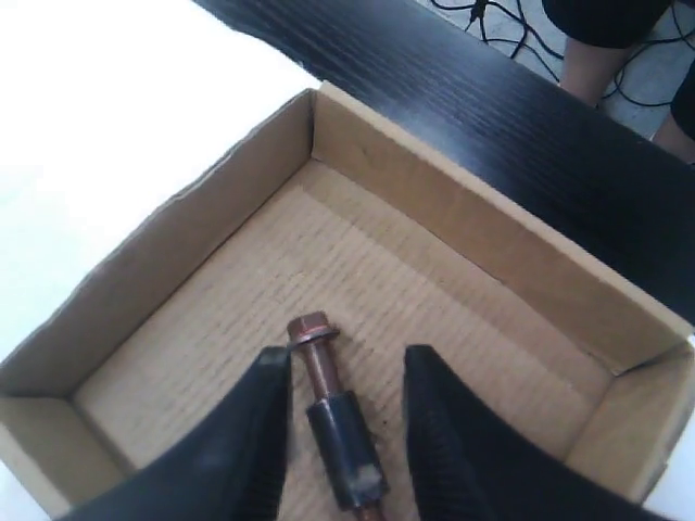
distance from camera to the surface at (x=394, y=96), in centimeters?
It's about 25.0 centimeters away.
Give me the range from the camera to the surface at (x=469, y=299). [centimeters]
It's 20.9 centimeters away.
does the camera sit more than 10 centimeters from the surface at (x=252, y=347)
yes
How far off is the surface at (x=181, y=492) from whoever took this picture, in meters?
Approximately 0.064 meters.
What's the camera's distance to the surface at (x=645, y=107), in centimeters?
120.3 centimeters.
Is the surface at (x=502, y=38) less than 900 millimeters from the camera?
no
